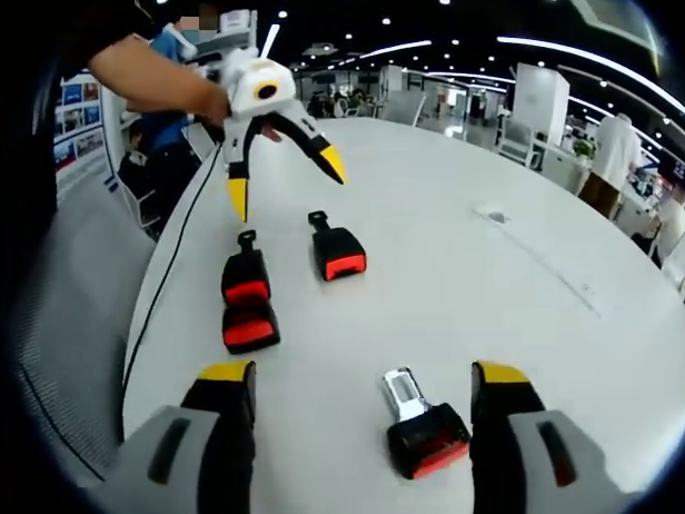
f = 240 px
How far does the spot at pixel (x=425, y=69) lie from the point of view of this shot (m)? 4.479 m
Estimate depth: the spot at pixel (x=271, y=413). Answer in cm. 15.0 cm
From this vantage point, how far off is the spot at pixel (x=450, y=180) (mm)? 510 mm
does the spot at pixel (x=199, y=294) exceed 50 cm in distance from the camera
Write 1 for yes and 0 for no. 0
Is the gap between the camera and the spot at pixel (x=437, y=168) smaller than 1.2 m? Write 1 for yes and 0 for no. 1
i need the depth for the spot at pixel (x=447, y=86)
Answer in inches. 174.9 in
